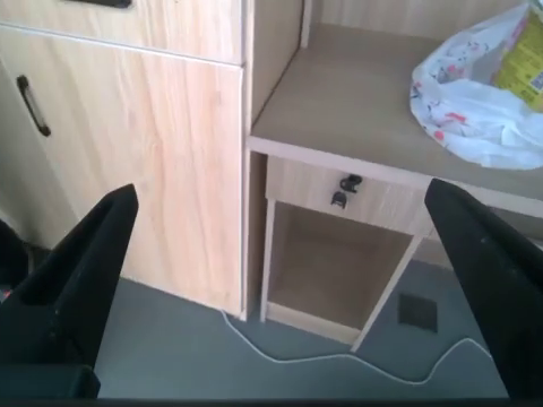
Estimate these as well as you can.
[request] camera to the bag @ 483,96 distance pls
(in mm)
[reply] about 533 mm
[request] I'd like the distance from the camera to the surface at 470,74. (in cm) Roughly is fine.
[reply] about 65 cm
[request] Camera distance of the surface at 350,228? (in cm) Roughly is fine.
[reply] about 114 cm
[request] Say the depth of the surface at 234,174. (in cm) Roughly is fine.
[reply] about 63 cm
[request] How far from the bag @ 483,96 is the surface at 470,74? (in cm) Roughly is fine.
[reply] about 14 cm
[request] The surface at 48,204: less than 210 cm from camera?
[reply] yes
